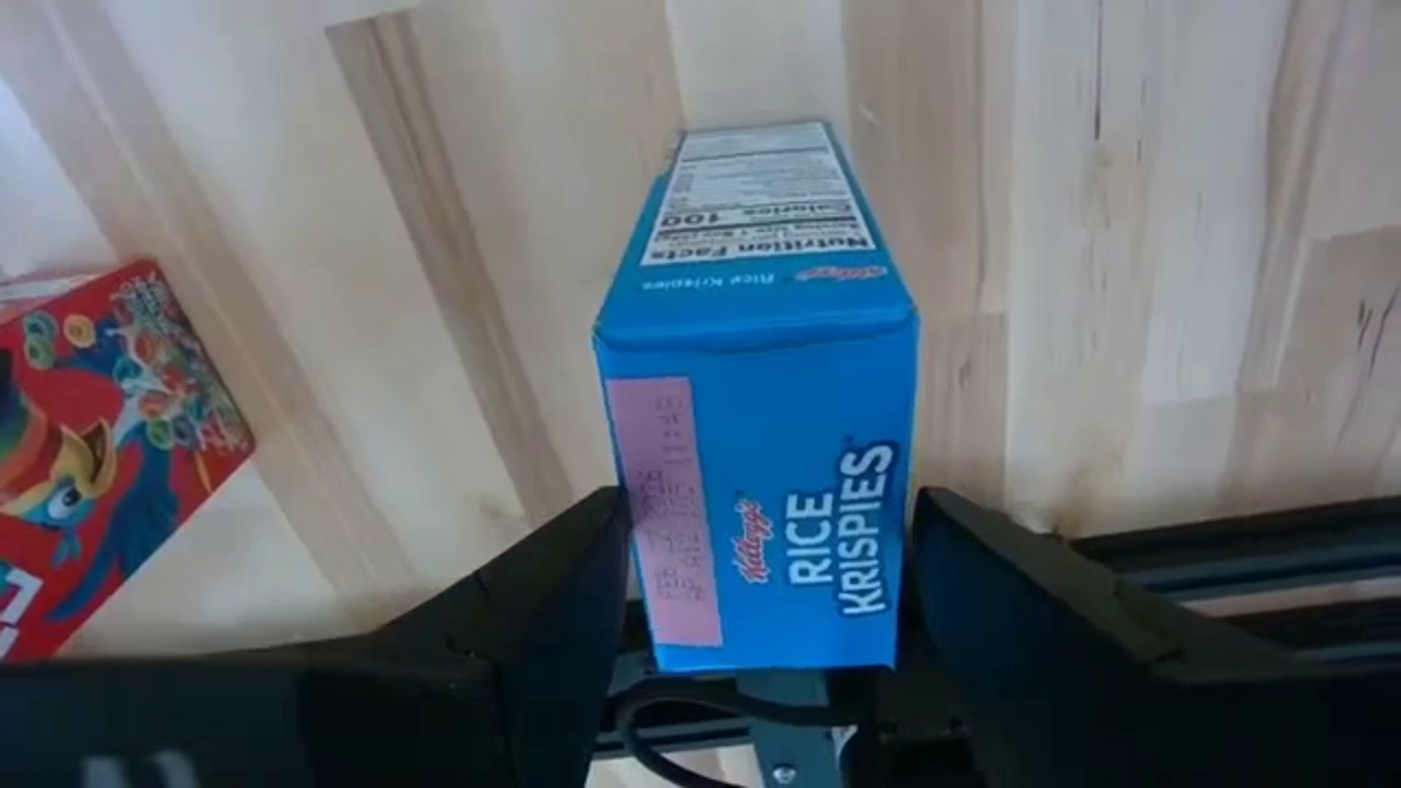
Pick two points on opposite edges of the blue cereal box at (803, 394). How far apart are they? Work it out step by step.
Physical span ≈ 3.8 cm
Opposite edges: (606, 401), (913, 391)
Span in the image = √((913 − 606)² + (401 − 391)²) = 307 px
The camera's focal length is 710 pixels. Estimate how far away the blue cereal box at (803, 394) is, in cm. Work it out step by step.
Distance from the camera = focal length × physical span ÷ span in the image = 710 × 3.8 ÷ 307 = 8.8 cm
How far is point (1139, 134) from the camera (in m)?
0.167
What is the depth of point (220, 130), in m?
0.162
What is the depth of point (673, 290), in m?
0.093
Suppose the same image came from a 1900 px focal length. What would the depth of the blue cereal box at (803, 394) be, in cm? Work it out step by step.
Distance from the camera = focal length × physical span ÷ span in the image = 1900 × 3.8 ÷ 307 = 23.5 cm
